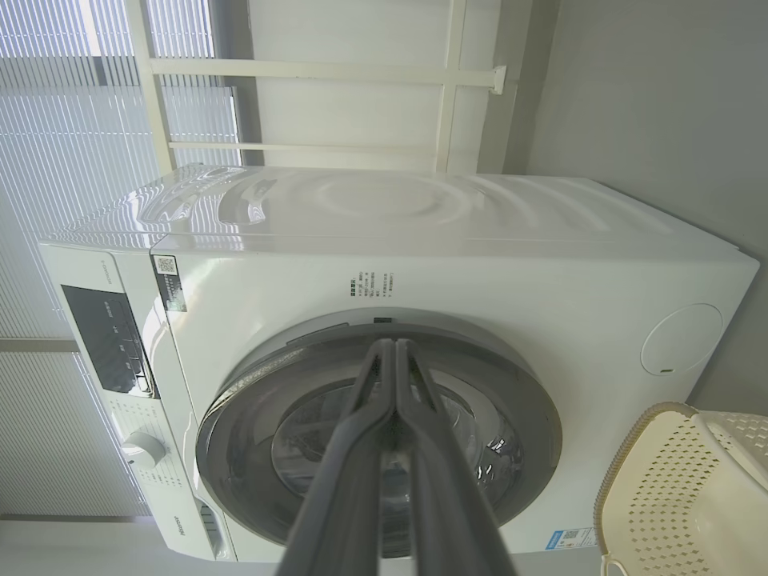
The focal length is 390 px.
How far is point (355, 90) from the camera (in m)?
1.212
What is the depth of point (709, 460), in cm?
51.0
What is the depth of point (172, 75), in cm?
117.6
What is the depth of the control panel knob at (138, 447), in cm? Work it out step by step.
Real size ≈ 5.2 cm
Endpoints: (128, 437), (155, 464)
Size in the image = √((155 − 128)² + (464 − 437)²) = 38 px
Depth = focal length × real size / size in the image = 390 × 5.2 / 38 = 53.4 cm
